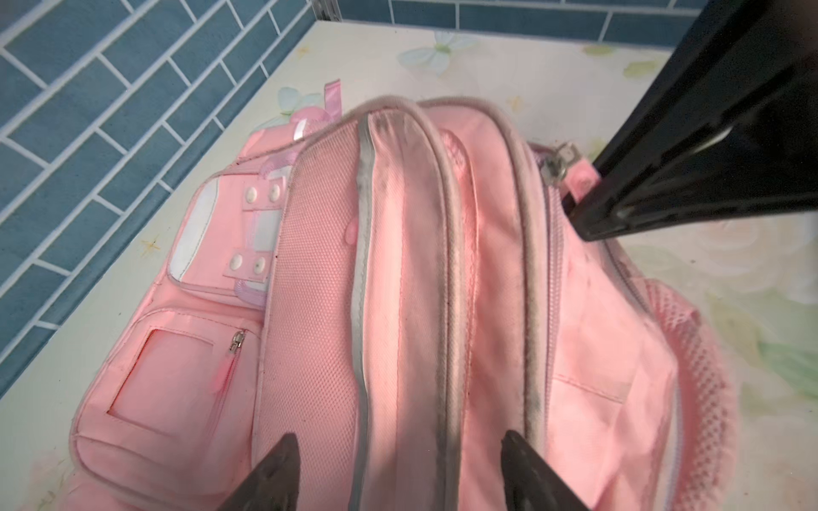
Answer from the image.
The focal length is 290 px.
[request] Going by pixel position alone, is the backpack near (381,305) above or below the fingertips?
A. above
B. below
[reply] A
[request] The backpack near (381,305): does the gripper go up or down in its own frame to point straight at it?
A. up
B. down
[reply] A
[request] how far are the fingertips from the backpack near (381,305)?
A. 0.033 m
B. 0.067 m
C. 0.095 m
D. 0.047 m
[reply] D
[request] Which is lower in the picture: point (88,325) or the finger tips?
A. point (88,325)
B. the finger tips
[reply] B
